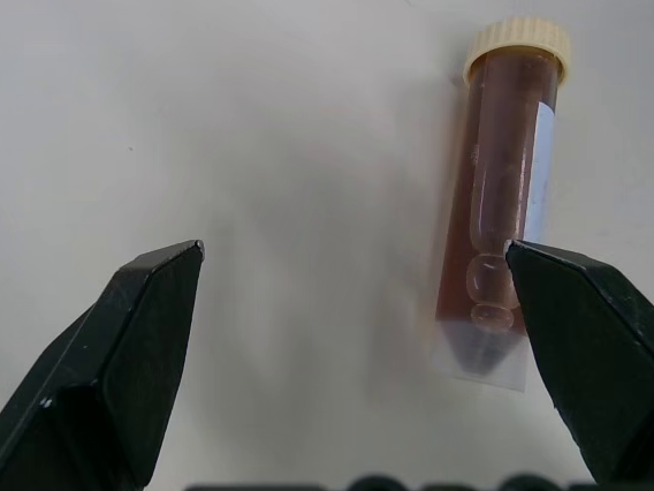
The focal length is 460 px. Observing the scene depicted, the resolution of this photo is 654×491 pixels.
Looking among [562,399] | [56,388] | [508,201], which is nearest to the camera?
[56,388]

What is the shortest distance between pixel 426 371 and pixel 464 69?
0.344 ft

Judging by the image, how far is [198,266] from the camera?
10.0cm

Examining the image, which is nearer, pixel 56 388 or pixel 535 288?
pixel 56 388

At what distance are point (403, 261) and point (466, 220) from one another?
0.02 meters

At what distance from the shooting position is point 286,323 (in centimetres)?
14.6

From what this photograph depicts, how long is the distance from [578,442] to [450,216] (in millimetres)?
84

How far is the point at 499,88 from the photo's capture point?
0.487 ft

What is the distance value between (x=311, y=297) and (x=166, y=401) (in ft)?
0.25

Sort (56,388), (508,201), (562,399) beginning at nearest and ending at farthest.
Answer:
1. (56,388)
2. (562,399)
3. (508,201)

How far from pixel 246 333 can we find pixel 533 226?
0.304 feet

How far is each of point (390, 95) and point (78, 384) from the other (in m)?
0.14

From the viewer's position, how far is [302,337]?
145mm

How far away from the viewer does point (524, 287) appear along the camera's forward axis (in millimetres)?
97

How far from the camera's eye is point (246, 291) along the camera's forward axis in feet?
0.49

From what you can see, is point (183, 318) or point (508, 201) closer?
point (183, 318)

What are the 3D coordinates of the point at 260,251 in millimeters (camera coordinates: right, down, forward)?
(-22, 2, 153)

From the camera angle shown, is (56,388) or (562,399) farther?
(562,399)

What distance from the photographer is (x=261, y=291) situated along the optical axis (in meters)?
0.15

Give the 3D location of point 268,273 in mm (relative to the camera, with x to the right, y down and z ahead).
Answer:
(-19, 9, 151)

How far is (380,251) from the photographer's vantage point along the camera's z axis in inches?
5.98

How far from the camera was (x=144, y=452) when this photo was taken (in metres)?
0.07

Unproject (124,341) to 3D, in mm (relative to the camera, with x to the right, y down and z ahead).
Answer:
(-29, 14, 64)
